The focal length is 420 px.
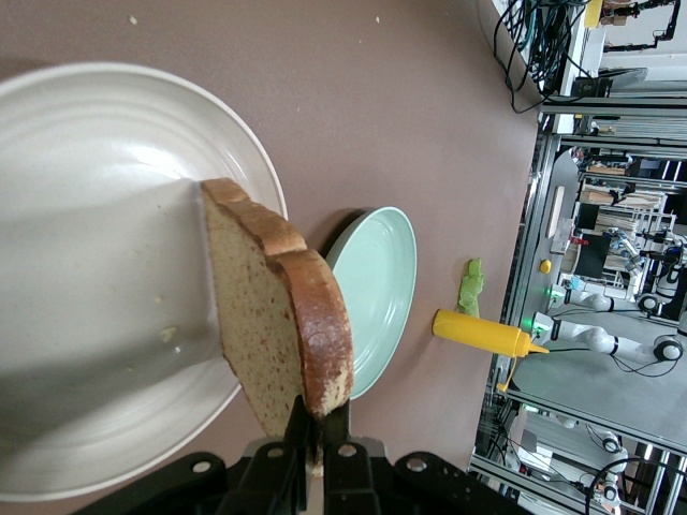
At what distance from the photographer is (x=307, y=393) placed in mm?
133

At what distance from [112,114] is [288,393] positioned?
14.4 cm

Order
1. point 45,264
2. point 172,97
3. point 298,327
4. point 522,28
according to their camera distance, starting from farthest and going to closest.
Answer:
point 522,28 → point 172,97 → point 45,264 → point 298,327

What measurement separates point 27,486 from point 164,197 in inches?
5.55

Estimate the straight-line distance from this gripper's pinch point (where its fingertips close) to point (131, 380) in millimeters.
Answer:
118

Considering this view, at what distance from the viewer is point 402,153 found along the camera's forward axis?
471 millimetres

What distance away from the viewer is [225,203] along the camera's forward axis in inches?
7.65

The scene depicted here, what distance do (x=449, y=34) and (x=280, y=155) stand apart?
0.345 metres

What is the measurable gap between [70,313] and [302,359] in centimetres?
12.4

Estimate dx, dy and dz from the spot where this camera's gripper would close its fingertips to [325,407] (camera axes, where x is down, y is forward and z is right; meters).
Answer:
(-0.015, -0.029, 0.003)

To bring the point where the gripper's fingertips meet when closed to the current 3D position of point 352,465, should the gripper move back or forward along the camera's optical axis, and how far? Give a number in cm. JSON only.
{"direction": "back", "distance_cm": 5.3}

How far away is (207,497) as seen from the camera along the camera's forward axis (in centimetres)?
10.5

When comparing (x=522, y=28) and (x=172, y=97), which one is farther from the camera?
(x=522, y=28)

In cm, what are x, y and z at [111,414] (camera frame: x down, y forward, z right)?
(7.8, 21.2, -12.1)

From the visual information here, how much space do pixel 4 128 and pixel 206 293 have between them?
0.128 metres

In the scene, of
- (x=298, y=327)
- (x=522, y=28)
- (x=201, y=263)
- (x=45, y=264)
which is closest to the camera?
(x=298, y=327)

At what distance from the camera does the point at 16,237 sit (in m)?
0.162

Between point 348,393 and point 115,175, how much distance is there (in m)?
0.146

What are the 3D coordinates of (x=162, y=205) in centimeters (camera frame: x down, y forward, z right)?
(-2.9, 21.5, -9.5)

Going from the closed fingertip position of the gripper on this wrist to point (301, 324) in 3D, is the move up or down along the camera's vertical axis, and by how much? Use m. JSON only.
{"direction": "up", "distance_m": 0.043}

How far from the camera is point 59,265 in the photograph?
17.8 centimetres

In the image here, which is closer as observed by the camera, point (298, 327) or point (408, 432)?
point (298, 327)

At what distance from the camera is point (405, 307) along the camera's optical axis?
513 millimetres

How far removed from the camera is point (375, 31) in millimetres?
370

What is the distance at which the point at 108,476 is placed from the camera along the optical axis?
0.663ft

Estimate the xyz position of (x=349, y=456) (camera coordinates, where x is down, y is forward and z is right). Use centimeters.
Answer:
(5.4, 11.5, 0.1)

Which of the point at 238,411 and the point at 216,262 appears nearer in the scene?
the point at 216,262
